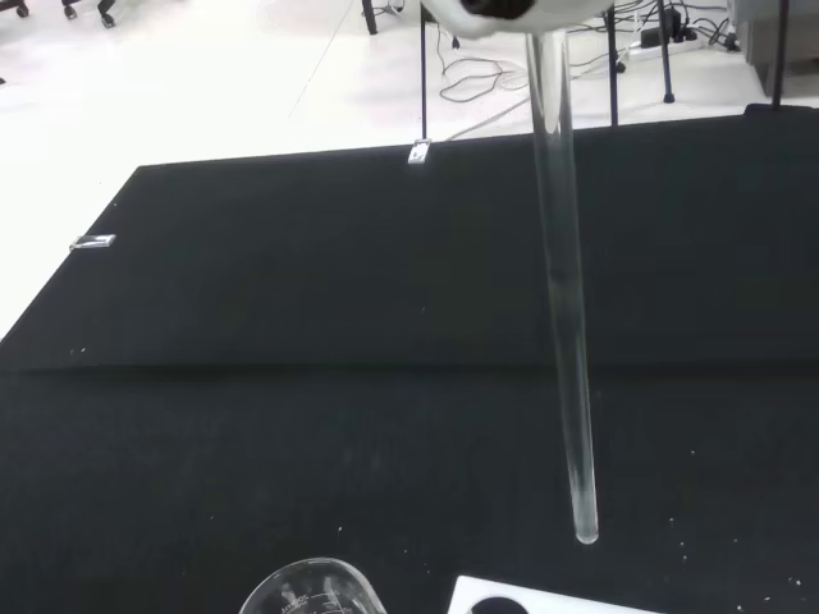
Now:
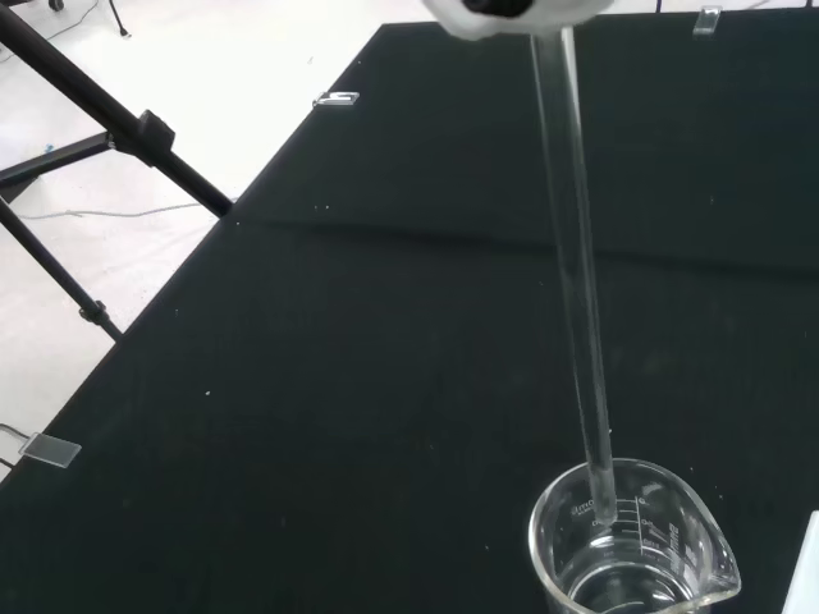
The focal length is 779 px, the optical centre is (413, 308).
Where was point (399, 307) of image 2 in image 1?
[152, 441]
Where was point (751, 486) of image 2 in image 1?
[451, 558]
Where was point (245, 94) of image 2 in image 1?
[32, 222]
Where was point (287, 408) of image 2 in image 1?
[39, 558]
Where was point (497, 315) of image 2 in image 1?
[242, 436]
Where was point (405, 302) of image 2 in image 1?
[157, 435]
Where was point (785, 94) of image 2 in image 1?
[479, 212]
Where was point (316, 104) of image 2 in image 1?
[73, 248]
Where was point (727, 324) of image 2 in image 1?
[434, 417]
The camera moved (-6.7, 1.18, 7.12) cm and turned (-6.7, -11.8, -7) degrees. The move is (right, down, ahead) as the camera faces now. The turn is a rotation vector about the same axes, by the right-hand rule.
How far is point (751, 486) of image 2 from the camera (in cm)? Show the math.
In image 1: (451, 558)
Lens distortion: small
With the camera's turn undone = (451, 558) rotated by (6.7, 11.8, 7) degrees = (586, 479)
Disparity in x = 586 - 751 = -165 px
Pixels from centre = 586 - 413 = 173 px
Depth = (focal length × move right - pixels from centre × move ahead) / disparity = (779 × (-6.7) - 173 × 7.12) / (-165) = (-5219.3 - 1231.76) / (-165) = -6451.06 / (-165) = 39.1 cm
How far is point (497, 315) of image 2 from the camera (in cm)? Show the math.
In image 1: (242, 436)
Lens distortion: small
With the camera's turn undone = (242, 436) rotated by (6.7, 11.8, 7) degrees = (398, 330)
Disparity in x = 398 - 497 = -99 px
Pixels from centre = 398 - 413 = -15 px
Depth = (focal length × move right - pixels from centre × move ahead) / disparity = (779 × (-6.7) - (-15) × 7.12) / (-99) = (-5219.3 - (-106.8)) / (-99) = -5112.5 / (-99) = 51.6 cm
